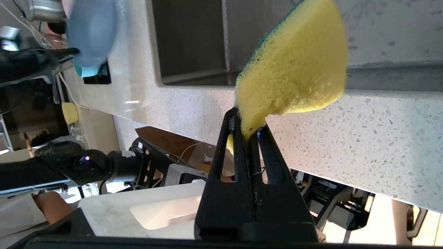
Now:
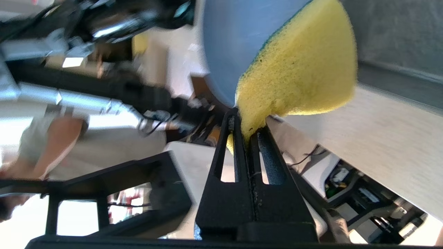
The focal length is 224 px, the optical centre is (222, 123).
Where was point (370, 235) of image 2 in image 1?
[346, 222]
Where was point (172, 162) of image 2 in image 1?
[83, 216]
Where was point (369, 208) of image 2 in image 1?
[331, 196]
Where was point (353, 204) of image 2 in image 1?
[317, 198]
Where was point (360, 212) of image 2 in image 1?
[325, 203]
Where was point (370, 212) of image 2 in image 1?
[333, 200]
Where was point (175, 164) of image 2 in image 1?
[86, 216]
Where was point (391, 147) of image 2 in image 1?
[277, 131]
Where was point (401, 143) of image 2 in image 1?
[281, 125]
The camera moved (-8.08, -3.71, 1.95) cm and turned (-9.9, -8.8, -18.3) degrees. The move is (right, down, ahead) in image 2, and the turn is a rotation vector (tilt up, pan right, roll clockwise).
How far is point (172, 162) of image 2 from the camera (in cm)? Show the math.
Same point in image 1: (83, 216)
Lens distortion: small
Without the rotation = (83, 216) rotated by (9.9, 8.8, 18.3) degrees = (117, 131)
Parallax in x = 117 − 172 = -55 px
Pixels from centre = 117 − 222 = -105 px
Depth = (focal length × move right − pixels from centre × move ahead) ÷ parallax = (224 × (-8.08) − (-105) × 1.95) ÷ (-55) = (-1809.92 − (-204.75)) ÷ (-55) = -1605.17 ÷ (-55) = 29.2 cm
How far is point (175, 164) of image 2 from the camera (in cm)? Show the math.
Same point in image 1: (86, 216)
Lens distortion: small
Without the rotation = (86, 216) rotated by (9.9, 8.8, 18.3) degrees = (119, 132)
Parallax in x = 119 − 175 = -56 px
Pixels from centre = 119 − 222 = -103 px
Depth = (focal length × move right − pixels from centre × move ahead) ÷ parallax = (224 × (-8.08) − (-103) × 1.95) ÷ (-56) = (-1809.92 − (-200.85)) ÷ (-56) = -1609.07 ÷ (-56) = 28.7 cm
